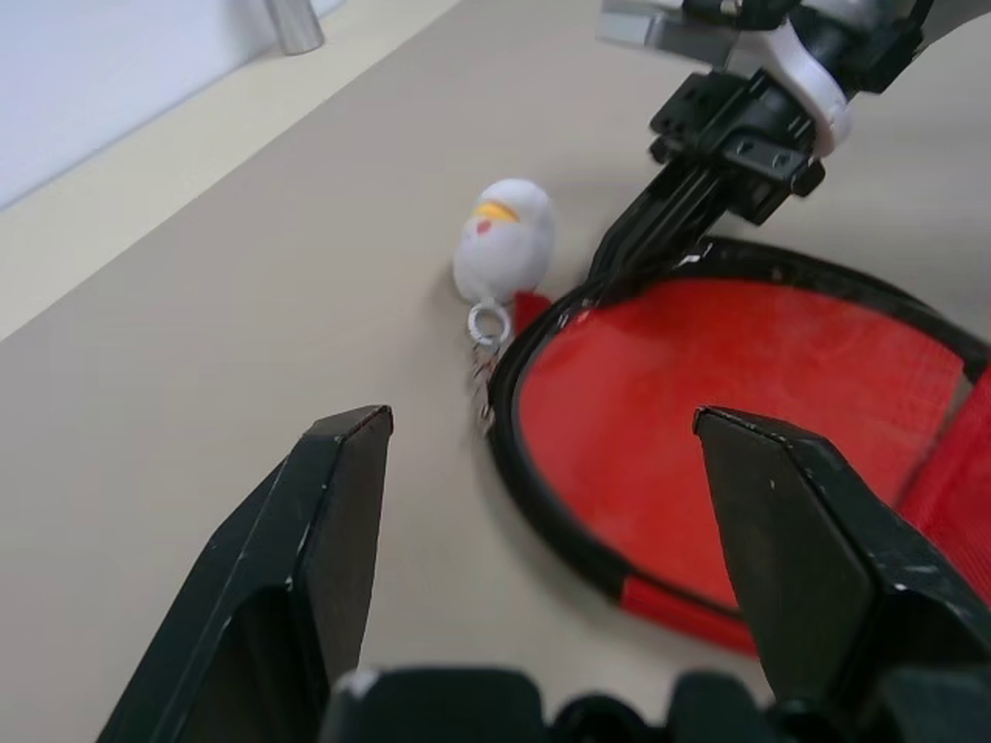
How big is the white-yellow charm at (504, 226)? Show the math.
Real span ≈ 6.1 cm
Endpoints: (504, 180), (504, 302)
Span in the image = 302 − 180 = 122 px
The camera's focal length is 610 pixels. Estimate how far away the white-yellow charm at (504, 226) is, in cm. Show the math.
Distance from the camera = focal length × real span / span in the image = 610 × 6.1 / 122 = 30.5 cm
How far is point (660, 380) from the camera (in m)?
0.250
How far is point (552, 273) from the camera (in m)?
0.320
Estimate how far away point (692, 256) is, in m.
0.285
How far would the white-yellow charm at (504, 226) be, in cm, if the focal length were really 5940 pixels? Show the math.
Distance from the camera = focal length × real span / span in the image = 5940 × 6.1 / 122 = 297.0 cm
